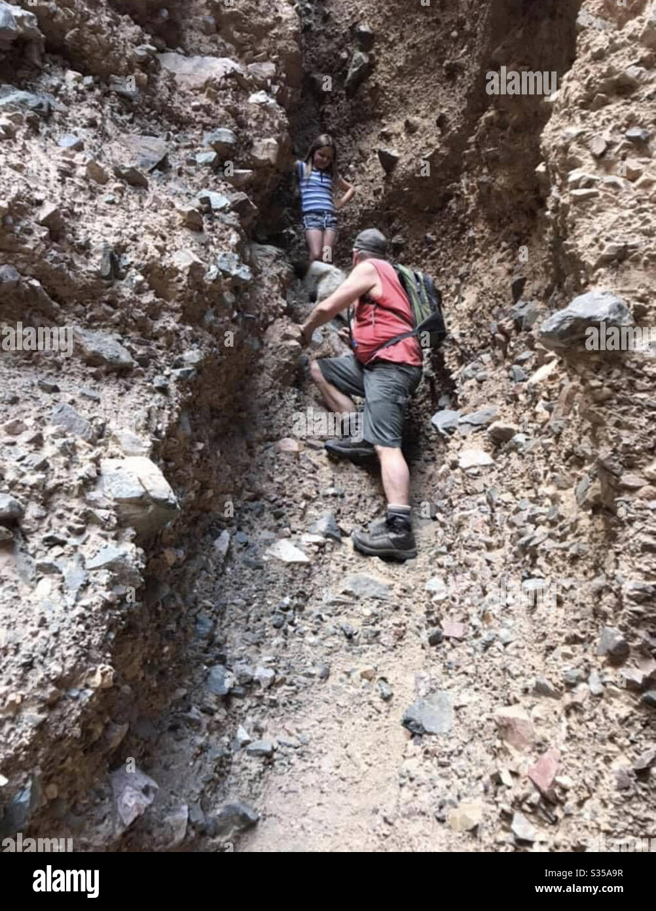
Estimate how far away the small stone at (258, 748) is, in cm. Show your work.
Endpoints: (245, 748), (274, 748)
Real size: about 10.7 cm
Size in pixels = 274 - 245 = 29 px
Focal length: about 600 px
Depth = focal length * real size / size in pixels = 600 * 10.7 / 29 = 221.4 cm
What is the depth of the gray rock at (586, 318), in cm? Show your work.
Endpoints: (542, 322), (634, 322)
Real size: about 30.9 cm
Size in pixels = 634 - 542 = 92 px
Depth = focal length * real size / size in pixels = 600 * 30.9 / 92 = 201.5 cm
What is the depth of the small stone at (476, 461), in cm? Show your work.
Endpoints: (458, 464), (492, 458)
Real size: about 18.0 cm
Size in pixels = sqrt((492 - 458)^2 + (464 - 458)^2) = 35 px
Depth = focal length * real size / size in pixels = 600 * 18.0 / 35 = 308.6 cm
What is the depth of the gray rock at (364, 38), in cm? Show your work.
Endpoints: (361, 22), (368, 51)
Real size: about 23.3 cm
Size in pixels = sqrt((368 - 361)^2 + (51 - 22)^2) = 30 px
Depth = focal length * real size / size in pixels = 600 * 23.3 / 30 = 466.0 cm
